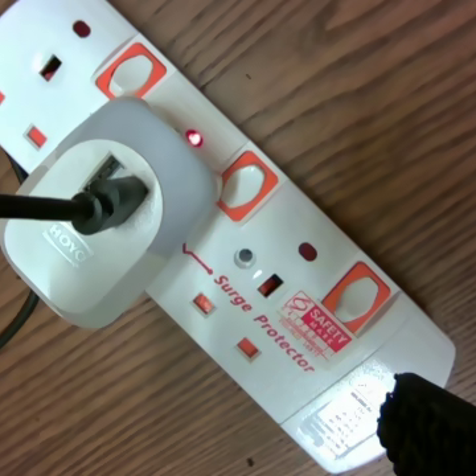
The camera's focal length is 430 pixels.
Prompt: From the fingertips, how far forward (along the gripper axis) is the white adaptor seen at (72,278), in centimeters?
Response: 3.6 centimeters.

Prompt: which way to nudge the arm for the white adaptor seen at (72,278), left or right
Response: Left.

